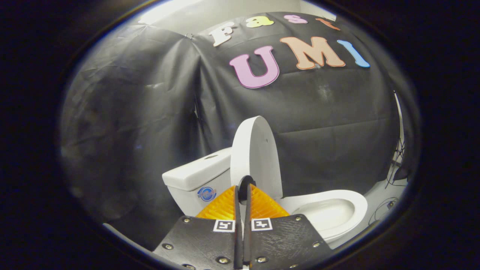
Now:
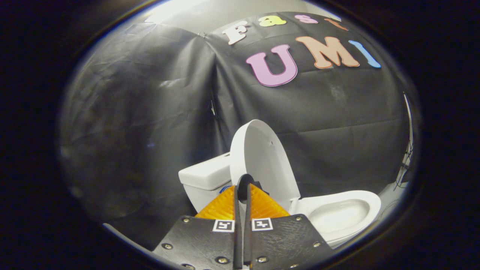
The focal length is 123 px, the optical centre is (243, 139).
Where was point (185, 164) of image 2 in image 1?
[169, 166]
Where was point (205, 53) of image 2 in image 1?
[190, 55]
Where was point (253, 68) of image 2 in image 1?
[236, 70]
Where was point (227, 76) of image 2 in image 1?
[210, 78]
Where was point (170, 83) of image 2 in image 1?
[154, 87]
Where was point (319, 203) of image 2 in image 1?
[301, 202]
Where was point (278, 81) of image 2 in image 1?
[260, 83]
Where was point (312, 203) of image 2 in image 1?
[295, 202]
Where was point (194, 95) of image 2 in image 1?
[177, 98]
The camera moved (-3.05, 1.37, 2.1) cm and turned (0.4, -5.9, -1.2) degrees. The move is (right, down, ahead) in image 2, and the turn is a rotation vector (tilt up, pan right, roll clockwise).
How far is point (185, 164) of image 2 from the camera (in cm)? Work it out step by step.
Same point in image 1: (169, 166)
Lens distortion: too large to triangulate
Depth: about 48.8 cm
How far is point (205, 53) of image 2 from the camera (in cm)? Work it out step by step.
Same point in image 1: (190, 55)
Lens distortion: too large to triangulate
Depth: about 65.5 cm
